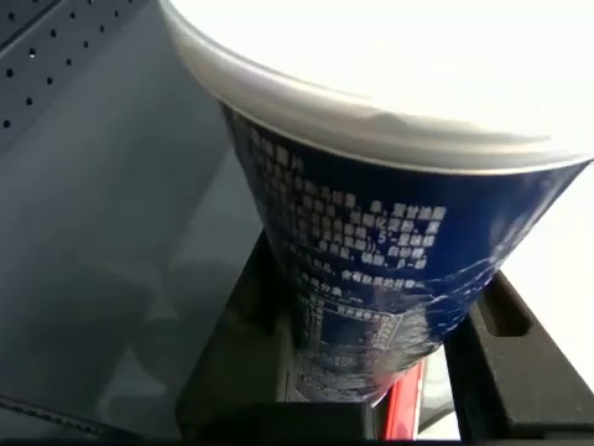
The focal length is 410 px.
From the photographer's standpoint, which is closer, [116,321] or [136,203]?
[116,321]

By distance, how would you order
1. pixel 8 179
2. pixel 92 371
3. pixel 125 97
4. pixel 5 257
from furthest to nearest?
1. pixel 125 97
2. pixel 8 179
3. pixel 5 257
4. pixel 92 371

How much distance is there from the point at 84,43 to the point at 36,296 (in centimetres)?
24.7

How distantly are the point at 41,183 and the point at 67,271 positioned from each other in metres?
0.079

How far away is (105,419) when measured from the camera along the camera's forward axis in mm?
210

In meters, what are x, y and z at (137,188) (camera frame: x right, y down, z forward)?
(-0.109, -0.023, 0.294)

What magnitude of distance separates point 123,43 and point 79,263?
23.5 centimetres

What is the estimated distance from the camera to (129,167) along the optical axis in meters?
0.305

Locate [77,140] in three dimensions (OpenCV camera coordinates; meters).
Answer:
(-0.163, -0.061, 0.322)

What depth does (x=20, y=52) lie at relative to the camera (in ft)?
1.067

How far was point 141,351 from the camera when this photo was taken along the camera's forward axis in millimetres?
229

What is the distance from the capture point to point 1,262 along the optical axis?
0.858 ft

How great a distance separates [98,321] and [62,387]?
0.036m

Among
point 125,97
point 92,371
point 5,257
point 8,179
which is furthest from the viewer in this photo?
point 125,97

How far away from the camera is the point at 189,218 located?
278 mm

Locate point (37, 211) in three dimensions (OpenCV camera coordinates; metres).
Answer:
(-0.169, -0.007, 0.284)

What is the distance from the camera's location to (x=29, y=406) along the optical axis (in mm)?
215

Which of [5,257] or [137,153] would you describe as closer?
[5,257]

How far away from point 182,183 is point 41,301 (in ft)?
0.358

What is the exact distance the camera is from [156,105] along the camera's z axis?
0.343 metres

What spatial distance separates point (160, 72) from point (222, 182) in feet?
0.469

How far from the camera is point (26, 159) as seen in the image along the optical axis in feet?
1.026

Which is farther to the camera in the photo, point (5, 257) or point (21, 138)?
point (21, 138)
